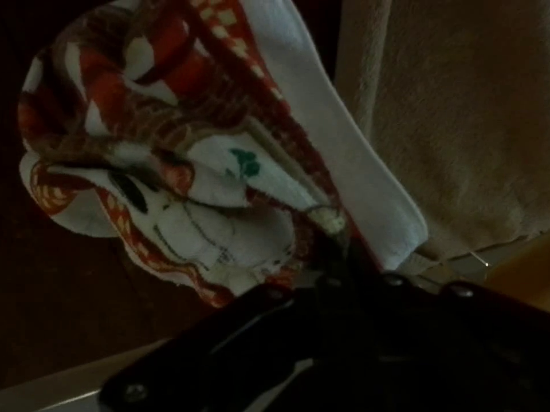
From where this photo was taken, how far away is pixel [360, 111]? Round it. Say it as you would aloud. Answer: Thirty-five centimetres
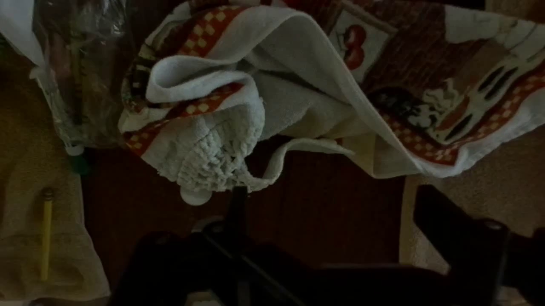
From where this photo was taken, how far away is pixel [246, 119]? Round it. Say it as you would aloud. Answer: Twenty-five centimetres
